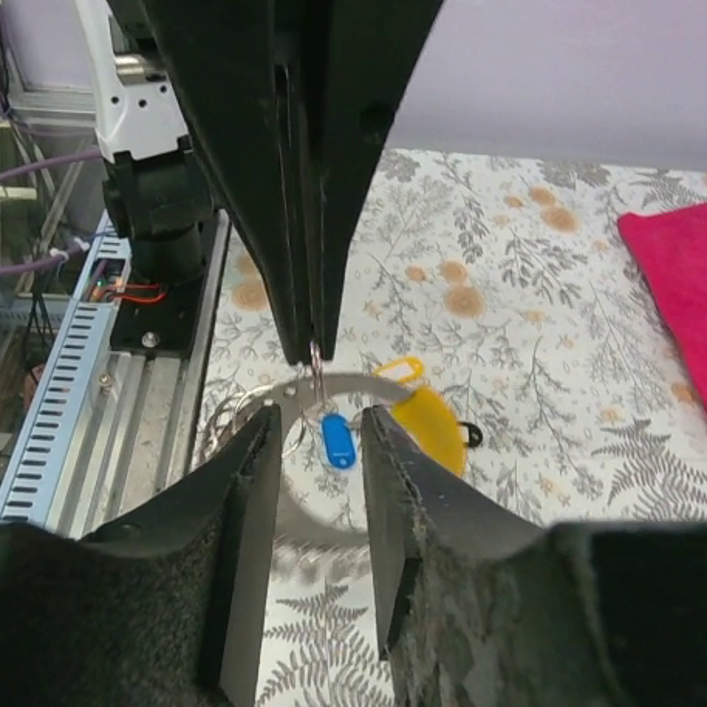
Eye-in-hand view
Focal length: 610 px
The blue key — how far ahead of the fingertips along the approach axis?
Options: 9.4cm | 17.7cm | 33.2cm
17.7cm
